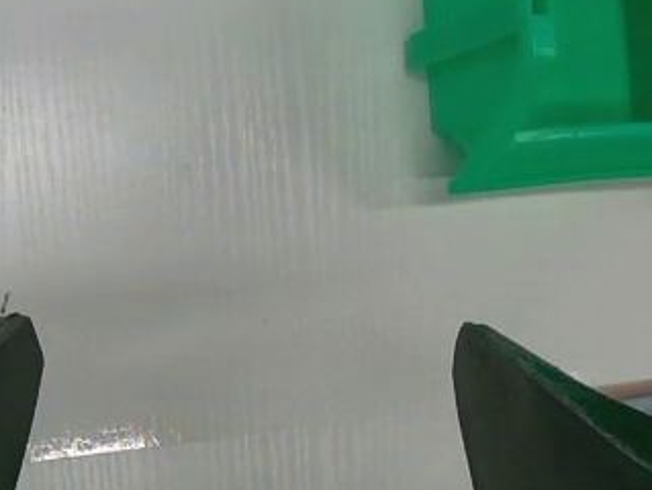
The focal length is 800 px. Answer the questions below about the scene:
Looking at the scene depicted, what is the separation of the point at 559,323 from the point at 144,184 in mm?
185

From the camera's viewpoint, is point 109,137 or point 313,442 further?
point 313,442

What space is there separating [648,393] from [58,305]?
0.843 feet

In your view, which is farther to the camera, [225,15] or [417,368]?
[417,368]

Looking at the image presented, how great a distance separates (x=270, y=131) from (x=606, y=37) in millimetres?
157

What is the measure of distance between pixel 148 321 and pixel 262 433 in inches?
2.38

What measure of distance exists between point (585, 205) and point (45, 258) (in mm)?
225

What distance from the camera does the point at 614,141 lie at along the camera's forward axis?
0.299 metres

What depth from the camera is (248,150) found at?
0.959 ft

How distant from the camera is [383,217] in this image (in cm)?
31.4

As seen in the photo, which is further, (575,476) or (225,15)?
(225,15)

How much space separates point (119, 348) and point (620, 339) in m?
0.218

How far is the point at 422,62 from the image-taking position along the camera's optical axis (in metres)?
0.305

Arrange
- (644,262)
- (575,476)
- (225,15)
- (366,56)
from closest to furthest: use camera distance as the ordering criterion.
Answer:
(575,476) < (225,15) < (366,56) < (644,262)

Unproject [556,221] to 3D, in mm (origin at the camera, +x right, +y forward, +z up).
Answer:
(97, 346, 10)

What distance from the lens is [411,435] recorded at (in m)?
0.320

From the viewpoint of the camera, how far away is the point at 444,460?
32.6 cm

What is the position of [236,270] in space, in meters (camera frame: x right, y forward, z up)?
(-0.033, 0.291, -0.009)

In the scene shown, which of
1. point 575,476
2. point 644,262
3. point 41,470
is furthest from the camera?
point 644,262

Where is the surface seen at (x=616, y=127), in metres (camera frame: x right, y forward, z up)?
(0.105, 0.299, 0.043)

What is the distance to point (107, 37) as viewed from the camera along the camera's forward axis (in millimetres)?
272

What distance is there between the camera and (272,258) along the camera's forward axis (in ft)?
0.972

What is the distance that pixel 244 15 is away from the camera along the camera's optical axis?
291 mm
